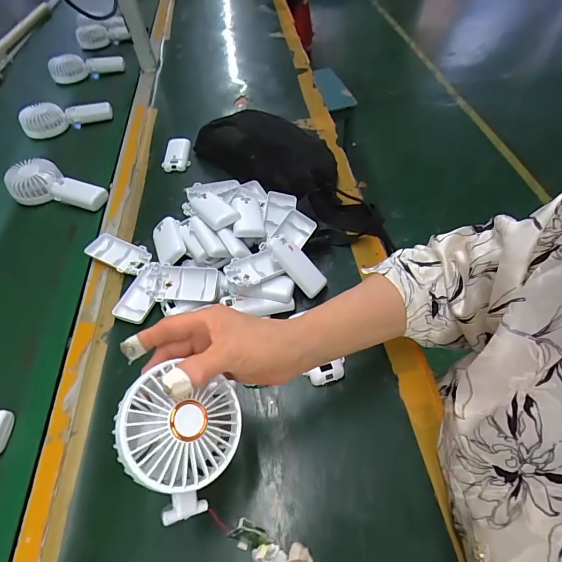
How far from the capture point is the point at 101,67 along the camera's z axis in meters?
1.03

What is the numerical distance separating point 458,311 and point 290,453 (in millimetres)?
218

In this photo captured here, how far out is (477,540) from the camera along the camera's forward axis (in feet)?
0.85

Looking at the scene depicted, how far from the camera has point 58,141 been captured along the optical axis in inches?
33.16

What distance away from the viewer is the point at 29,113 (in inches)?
31.06

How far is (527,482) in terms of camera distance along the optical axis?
0.781 feet

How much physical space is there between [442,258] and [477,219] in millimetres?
2393

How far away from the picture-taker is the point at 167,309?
0.47m

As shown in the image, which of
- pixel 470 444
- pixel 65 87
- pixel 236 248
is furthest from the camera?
pixel 65 87

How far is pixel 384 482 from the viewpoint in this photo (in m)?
0.35

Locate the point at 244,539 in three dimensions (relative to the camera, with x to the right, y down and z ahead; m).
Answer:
(-0.027, 0.191, 0.265)

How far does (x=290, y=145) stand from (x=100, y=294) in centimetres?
36.9

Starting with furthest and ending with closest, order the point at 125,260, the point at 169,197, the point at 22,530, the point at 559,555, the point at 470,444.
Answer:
1. the point at 169,197
2. the point at 125,260
3. the point at 22,530
4. the point at 470,444
5. the point at 559,555

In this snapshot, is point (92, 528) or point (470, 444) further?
point (92, 528)

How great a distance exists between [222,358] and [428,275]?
21.5cm

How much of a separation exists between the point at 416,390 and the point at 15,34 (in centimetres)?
150.0

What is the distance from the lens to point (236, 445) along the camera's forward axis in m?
0.26

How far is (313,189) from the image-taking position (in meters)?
0.61

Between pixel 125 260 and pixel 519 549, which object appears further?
pixel 125 260

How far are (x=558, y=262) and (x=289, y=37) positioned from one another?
4.454 ft

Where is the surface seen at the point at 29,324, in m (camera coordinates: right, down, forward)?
(-0.378, 0.065, 0.540)

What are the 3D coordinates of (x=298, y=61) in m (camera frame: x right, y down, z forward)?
(0.048, -0.603, 0.986)

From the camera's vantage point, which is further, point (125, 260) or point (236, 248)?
point (125, 260)
